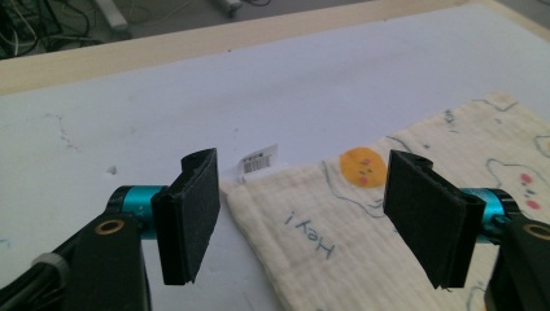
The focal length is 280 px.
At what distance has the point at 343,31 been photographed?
31.1cm

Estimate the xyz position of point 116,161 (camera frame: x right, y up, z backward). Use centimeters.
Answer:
(-10.2, -0.4, -17.9)

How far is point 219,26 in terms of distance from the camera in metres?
0.31

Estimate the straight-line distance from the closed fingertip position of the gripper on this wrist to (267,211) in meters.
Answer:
0.07

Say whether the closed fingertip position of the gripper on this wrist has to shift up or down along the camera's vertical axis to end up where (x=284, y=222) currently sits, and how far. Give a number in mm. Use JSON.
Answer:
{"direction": "down", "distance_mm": 33}

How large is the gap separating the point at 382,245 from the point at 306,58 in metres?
0.18

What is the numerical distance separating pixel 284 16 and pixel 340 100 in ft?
0.56

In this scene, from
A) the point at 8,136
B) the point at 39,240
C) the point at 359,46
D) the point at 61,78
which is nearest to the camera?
the point at 39,240

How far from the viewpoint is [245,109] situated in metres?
0.22

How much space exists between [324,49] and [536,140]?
8.09 inches

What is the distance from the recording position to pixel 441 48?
317mm

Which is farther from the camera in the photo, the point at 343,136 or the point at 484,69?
the point at 484,69

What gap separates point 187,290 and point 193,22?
5.047ft

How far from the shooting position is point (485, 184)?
0.21 m

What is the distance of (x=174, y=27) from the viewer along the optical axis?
138.7 cm

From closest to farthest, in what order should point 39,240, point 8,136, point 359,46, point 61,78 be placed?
point 39,240 → point 8,136 → point 61,78 → point 359,46

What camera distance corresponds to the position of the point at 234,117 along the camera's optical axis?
0.21m

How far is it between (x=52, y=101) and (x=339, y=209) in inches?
8.47

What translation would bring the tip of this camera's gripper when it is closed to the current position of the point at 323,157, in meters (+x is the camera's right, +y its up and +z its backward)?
(0.025, 0.006, -0.089)

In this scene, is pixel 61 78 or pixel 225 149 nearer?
pixel 225 149

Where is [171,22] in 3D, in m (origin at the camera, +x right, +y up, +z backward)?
(-0.519, 0.669, -1.408)

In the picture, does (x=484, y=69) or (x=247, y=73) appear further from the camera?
(x=484, y=69)

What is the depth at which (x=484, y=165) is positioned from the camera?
219 millimetres

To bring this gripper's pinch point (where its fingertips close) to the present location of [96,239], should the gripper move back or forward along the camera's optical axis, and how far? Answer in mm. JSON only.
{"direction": "back", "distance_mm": 53}

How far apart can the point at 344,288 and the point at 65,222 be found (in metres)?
0.16

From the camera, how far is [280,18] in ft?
1.12

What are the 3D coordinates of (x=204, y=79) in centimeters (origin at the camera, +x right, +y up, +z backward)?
(-5.9, 6.4, -23.5)
